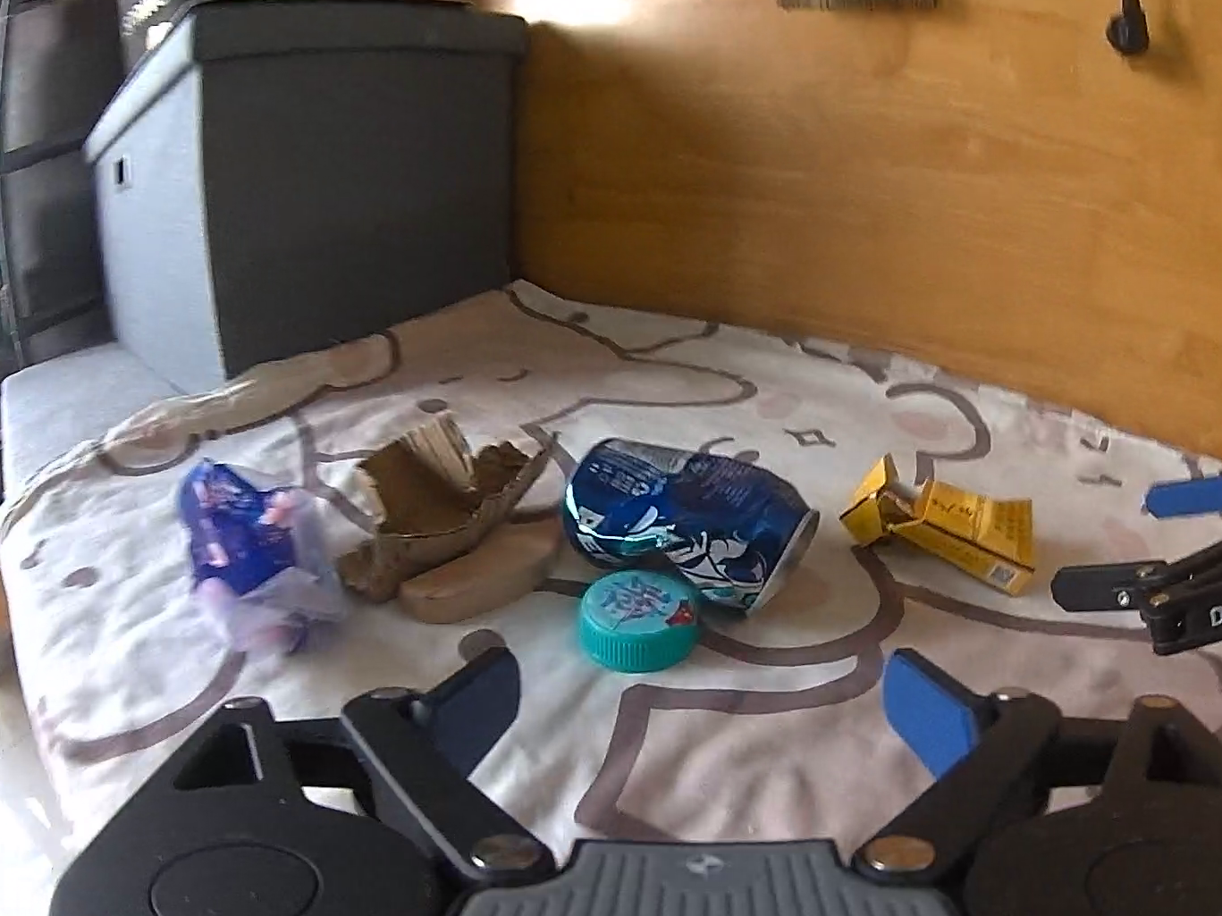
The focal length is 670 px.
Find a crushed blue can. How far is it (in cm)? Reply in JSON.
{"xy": [692, 526], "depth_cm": 25.7}
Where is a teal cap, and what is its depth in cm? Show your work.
Pixel: (640, 620)
Endpoints: (577, 621), (698, 621)
Span in the image = 698 − 577 = 121 px
True span ≈ 4.8 cm
Depth = focal length × true span / span in the image = 670 × 4.8 / 121 = 26.6 cm
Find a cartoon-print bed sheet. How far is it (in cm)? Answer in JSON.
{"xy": [705, 710], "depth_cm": 24.0}
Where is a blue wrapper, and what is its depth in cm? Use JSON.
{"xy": [249, 553], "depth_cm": 24.2}
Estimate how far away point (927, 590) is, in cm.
30.9
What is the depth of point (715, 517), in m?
0.26
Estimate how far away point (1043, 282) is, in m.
0.46
